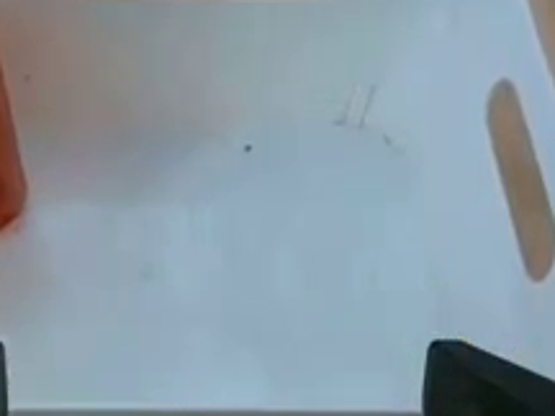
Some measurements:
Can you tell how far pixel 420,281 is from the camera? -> approximately 27.1cm
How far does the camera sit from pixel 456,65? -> approximately 26.5cm
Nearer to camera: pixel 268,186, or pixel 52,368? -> pixel 52,368
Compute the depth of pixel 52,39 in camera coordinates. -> approximately 25.8cm
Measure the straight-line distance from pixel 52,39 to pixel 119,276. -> approximately 7.8cm
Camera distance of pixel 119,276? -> approximately 25.7cm
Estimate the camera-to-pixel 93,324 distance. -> approximately 24.8cm
